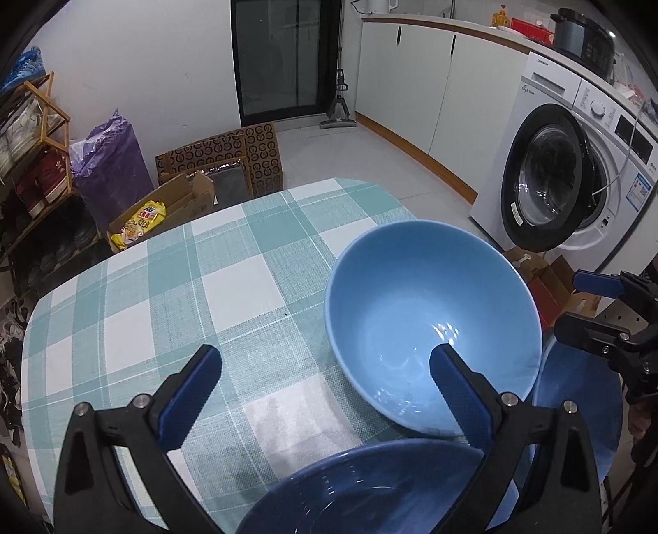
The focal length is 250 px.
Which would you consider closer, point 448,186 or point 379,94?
point 448,186

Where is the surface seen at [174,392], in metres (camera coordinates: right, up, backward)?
(-0.053, -0.041, -0.068)

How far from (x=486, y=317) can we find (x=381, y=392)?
0.381 ft

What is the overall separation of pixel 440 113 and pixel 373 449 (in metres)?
1.394

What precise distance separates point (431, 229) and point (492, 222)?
96.0 centimetres

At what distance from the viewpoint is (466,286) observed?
0.211 m

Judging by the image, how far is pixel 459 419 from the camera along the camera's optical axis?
7.5cm

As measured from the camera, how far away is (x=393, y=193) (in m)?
1.129

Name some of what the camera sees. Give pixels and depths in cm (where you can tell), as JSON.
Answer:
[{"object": "washing machine", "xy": [575, 172]}, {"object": "checked tablecloth", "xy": [164, 295], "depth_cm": 24.7}, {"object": "dark blue plate", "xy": [580, 402]}, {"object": "light blue bowl", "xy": [432, 324], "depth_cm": 23.0}]

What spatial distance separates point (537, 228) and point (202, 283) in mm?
809

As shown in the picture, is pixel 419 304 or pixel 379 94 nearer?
pixel 419 304

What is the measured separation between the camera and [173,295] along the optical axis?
0.249 metres

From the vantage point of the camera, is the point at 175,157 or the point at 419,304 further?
the point at 175,157

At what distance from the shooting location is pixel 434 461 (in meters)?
0.106

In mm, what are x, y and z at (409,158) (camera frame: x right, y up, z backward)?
(505, 699, -1371)

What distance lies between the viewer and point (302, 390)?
0.199 m

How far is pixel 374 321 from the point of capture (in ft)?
0.755

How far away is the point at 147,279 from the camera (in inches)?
10.21
